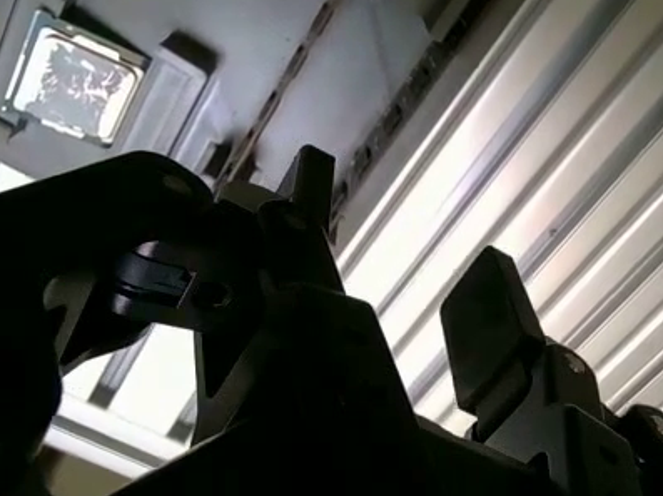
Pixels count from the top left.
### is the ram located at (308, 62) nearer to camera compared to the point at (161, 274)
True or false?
false

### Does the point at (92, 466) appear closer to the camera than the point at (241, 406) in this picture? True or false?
false

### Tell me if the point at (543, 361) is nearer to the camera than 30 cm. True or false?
true

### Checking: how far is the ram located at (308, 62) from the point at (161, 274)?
13.3 cm

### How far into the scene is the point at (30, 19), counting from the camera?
20.8 cm

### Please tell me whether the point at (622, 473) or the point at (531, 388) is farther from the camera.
the point at (531, 388)

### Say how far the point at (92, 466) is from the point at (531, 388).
28.1 cm

